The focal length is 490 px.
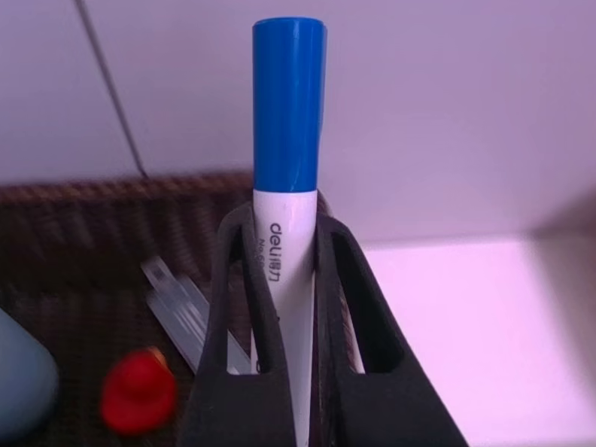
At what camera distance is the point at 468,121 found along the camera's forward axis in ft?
1.011

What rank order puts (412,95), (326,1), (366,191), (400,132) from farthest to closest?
(366,191)
(400,132)
(412,95)
(326,1)

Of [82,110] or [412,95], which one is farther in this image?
[412,95]

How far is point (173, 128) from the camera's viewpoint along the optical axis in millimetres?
285

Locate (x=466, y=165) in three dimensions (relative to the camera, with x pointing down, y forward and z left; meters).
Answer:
(-0.039, 0.340, -0.111)

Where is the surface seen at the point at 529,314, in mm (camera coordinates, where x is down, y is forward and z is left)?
(69, 381, -171)

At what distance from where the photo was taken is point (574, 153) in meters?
0.343

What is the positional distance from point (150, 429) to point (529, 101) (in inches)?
12.23

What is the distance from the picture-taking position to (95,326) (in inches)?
13.80

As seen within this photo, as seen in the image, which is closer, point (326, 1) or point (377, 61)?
point (326, 1)

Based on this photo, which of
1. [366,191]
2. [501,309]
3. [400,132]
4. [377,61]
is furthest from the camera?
[501,309]

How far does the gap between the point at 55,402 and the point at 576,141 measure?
38.8cm

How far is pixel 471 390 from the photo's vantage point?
348 mm

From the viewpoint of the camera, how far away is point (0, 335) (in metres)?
0.243

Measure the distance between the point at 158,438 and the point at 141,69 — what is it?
0.762 feet

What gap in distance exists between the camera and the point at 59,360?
334mm

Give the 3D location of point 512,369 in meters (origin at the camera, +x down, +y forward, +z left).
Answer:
(0.104, 0.357, -0.150)

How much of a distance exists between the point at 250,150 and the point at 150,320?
152 mm

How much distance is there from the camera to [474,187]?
14.19 inches

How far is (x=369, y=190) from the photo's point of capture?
0.350 m

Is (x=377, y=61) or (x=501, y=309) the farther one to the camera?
(x=501, y=309)

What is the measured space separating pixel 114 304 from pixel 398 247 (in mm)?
233

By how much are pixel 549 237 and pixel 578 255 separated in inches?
0.96
